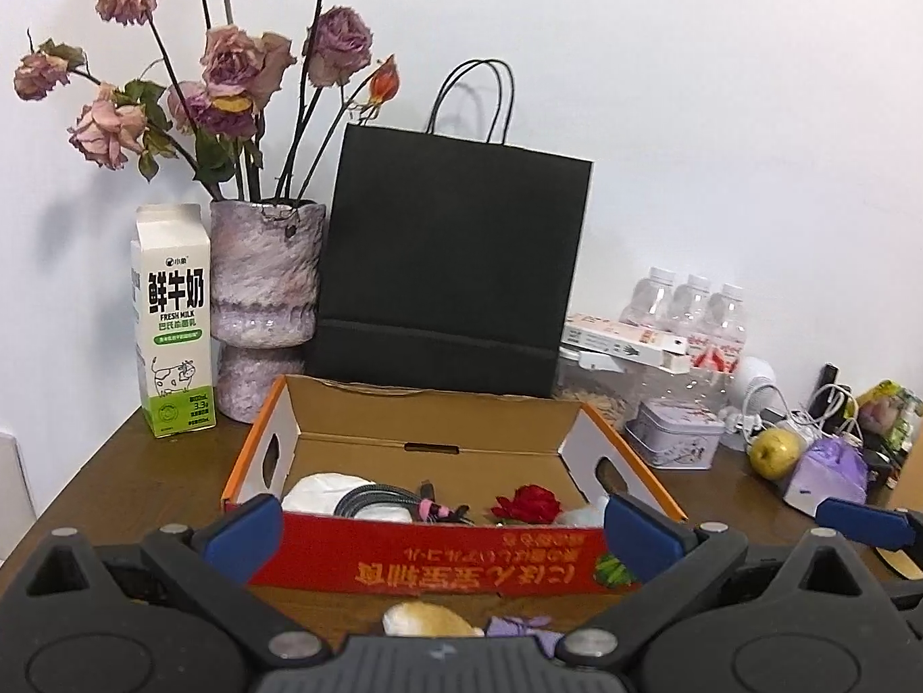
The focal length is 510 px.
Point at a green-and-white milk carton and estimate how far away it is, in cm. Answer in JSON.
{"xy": [170, 247], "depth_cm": 40.9}
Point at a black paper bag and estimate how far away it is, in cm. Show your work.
Position in the image: (452, 241)
Opposite edges: (428, 387), (468, 140)
Span in pixels = sqrt((468 - 428)^2 + (387 - 140)^2) = 250 px
True span: about 25.2 cm
Distance = focal length * true span / span in pixels = 510 * 25.2 / 250 = 51.4 cm
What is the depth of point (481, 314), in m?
0.503
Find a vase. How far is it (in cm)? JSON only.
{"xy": [264, 247], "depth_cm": 44.7}
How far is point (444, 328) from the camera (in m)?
0.507
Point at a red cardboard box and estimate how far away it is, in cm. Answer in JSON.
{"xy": [474, 446], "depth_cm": 53.8}
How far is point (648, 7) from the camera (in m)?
0.485
